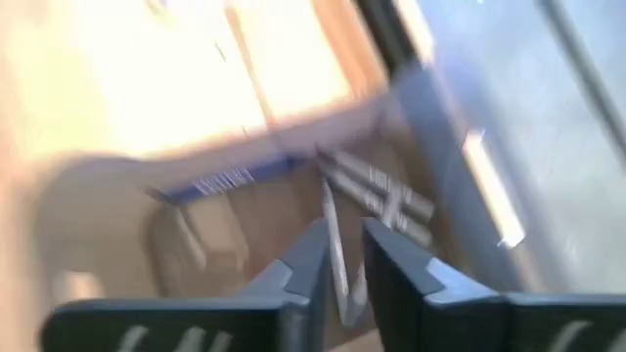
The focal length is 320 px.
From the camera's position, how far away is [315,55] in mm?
212

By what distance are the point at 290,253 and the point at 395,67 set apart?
17.0 centimetres

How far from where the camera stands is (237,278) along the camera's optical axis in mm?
183

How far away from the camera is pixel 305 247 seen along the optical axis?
0.080m

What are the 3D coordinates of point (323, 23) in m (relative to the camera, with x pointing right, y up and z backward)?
(0.003, 0.104, -0.216)

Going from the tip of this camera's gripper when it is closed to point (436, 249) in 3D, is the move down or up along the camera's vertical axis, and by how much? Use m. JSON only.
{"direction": "down", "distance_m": 0.028}

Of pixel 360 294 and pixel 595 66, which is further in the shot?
pixel 595 66

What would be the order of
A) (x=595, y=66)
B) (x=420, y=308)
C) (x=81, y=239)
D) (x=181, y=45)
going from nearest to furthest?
(x=420, y=308) → (x=81, y=239) → (x=181, y=45) → (x=595, y=66)

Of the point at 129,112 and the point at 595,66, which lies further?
the point at 595,66

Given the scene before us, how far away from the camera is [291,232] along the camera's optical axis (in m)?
0.191

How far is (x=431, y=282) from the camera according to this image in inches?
2.48

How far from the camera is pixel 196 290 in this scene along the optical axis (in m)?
0.179

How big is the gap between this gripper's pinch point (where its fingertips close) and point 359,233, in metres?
0.090

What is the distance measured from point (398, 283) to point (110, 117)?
0.193 m

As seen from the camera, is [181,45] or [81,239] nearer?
[81,239]

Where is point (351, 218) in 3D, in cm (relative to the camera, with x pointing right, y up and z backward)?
(2.0, -2.6, -19.7)

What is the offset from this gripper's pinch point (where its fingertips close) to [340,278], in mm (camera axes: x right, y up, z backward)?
(3, -43, -81)

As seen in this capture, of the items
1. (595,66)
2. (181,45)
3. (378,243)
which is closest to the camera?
(378,243)

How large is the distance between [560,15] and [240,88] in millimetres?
252

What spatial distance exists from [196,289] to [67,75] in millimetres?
148

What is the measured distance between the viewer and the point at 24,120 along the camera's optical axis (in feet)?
0.590

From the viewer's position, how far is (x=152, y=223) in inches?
7.13

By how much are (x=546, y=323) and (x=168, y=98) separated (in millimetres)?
208

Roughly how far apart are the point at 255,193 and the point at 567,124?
0.228 m

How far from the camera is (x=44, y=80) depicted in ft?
0.606

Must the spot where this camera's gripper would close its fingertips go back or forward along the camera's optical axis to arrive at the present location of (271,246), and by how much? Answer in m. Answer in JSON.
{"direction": "forward", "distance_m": 0.079}

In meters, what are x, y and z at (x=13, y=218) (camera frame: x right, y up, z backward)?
(-0.167, -0.023, -0.171)
